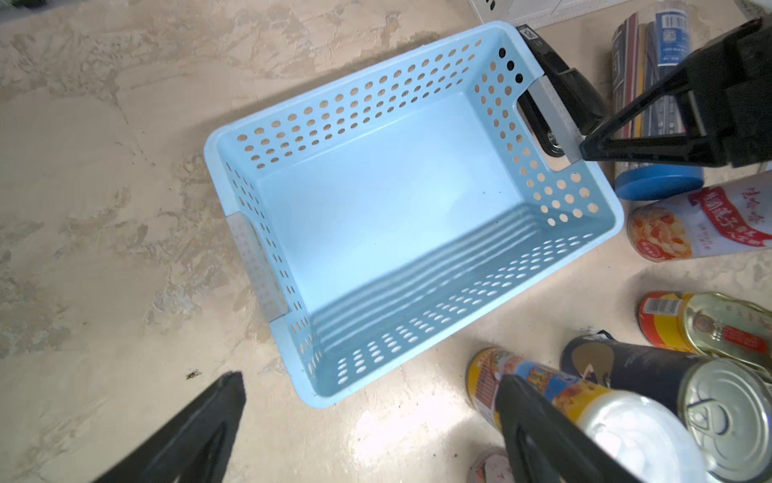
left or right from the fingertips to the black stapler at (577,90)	right
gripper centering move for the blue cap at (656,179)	right by 0.29 metres, up by 0.01 metres
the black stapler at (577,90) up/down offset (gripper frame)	up by 0.09 metres
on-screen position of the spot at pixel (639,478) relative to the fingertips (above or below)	below
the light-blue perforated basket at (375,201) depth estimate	0.29 metres
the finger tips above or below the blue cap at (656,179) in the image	below
